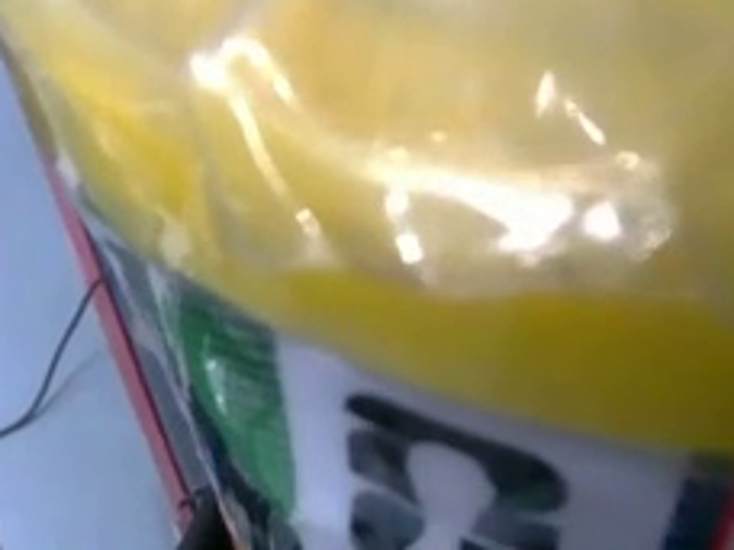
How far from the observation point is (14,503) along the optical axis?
1280 mm

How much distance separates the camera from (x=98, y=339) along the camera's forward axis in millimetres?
1403

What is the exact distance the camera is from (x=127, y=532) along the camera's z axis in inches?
48.98

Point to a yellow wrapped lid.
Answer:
[709, 56]

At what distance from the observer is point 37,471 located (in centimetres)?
130.0

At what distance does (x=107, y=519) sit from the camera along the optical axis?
125.5 cm
